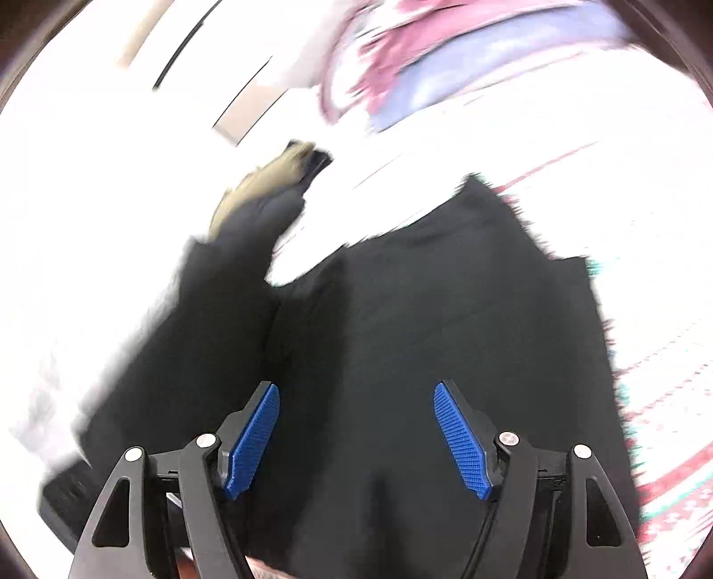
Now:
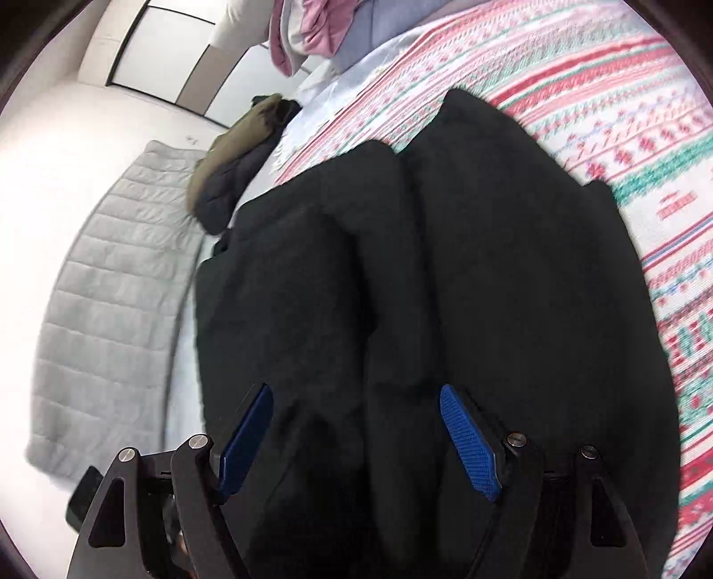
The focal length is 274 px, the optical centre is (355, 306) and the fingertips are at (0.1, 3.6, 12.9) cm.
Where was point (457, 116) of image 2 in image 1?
[470, 202]
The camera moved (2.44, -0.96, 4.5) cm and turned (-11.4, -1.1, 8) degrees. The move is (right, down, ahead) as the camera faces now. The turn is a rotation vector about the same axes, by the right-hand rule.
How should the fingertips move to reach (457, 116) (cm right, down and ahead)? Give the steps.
Match in image 1: (470, 202)
Lens distortion: too large to triangulate
Depth by eye ~ 17.3 cm
Right of the camera ~ 8.4 cm
Down from the camera ~ -15.7 cm
Offset = (right, down, depth) - fingertips = (8.4, -15.7, 17.3) - (0.1, 3.6, 12.9) = (8.3, -19.3, 4.4) cm
Between the fingers? no
